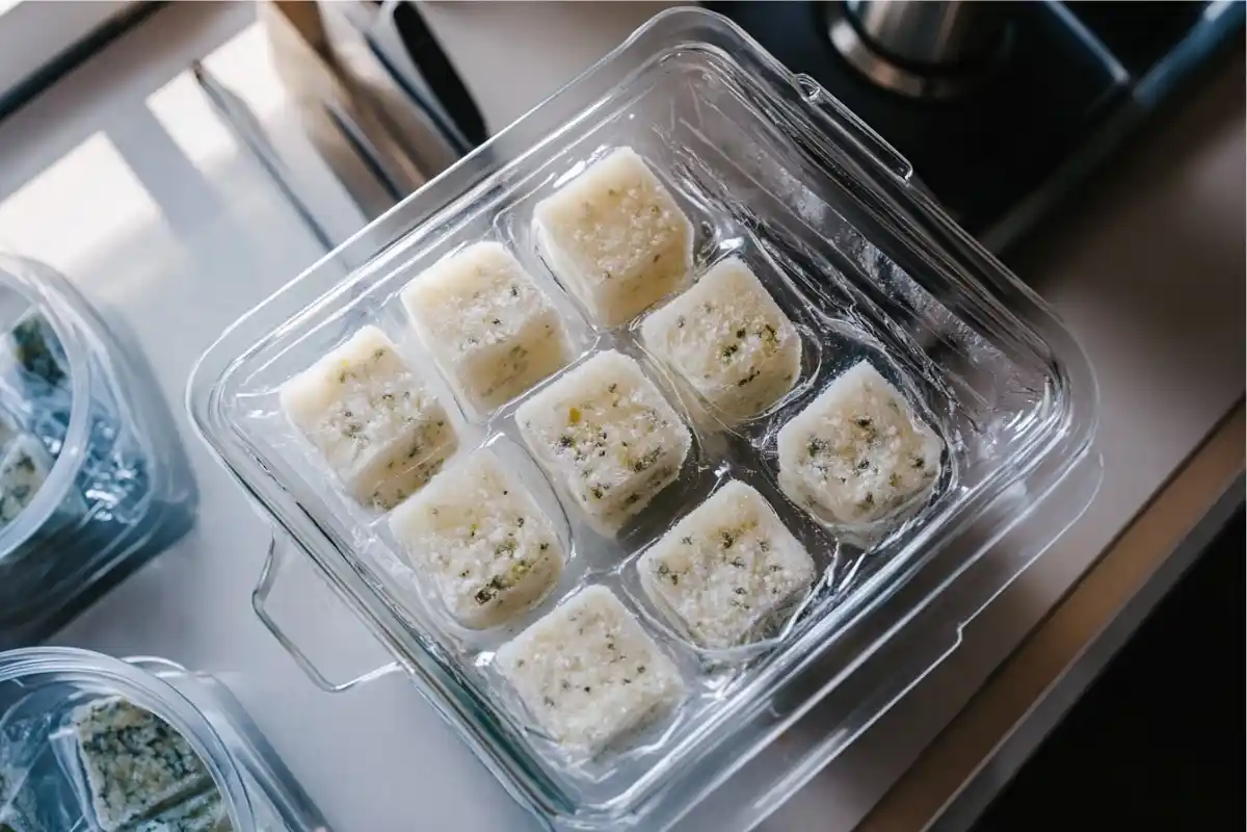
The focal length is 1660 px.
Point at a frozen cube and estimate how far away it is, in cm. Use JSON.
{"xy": [591, 671], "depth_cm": 47.9}
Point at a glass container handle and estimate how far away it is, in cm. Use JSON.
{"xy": [285, 638], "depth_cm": 48.2}
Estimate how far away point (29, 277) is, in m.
0.500
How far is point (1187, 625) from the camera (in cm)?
60.2
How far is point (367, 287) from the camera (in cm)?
51.8
